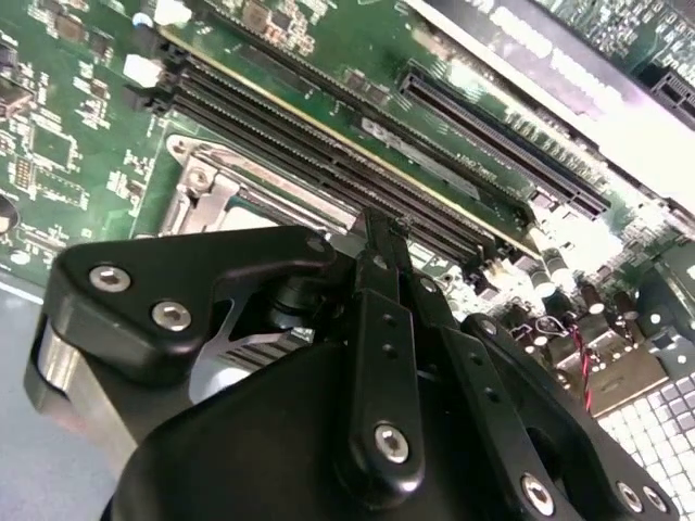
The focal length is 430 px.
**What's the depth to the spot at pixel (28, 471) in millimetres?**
312 millimetres.

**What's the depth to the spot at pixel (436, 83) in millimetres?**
135 millimetres.

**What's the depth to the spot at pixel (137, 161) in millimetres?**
171 millimetres.

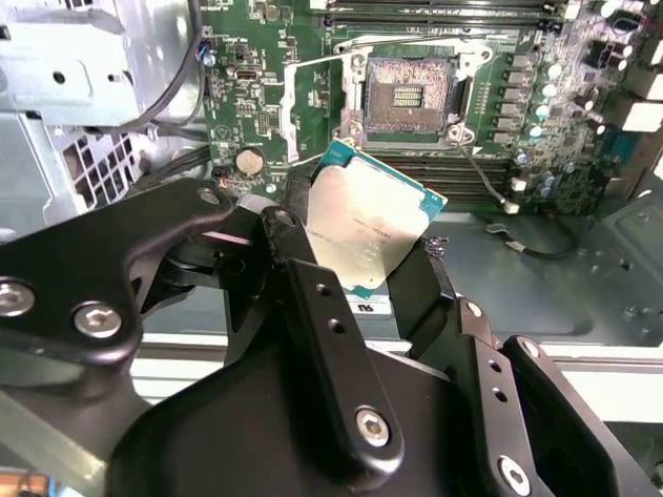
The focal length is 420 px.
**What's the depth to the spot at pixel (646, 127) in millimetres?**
265 millimetres.

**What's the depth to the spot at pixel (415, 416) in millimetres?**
77 millimetres.

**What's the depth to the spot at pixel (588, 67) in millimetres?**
273 millimetres.

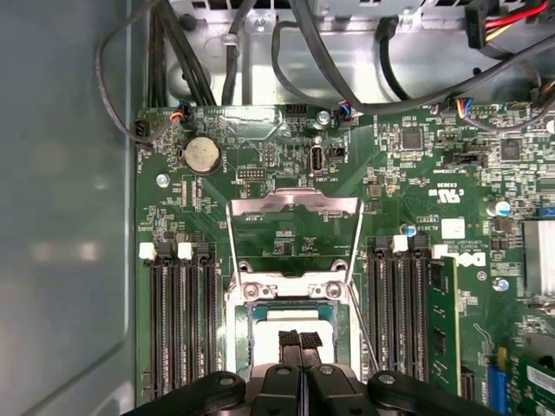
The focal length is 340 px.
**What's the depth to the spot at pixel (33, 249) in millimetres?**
120 millimetres.

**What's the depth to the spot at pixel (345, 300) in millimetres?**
194 millimetres.

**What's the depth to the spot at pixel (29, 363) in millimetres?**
117 millimetres.

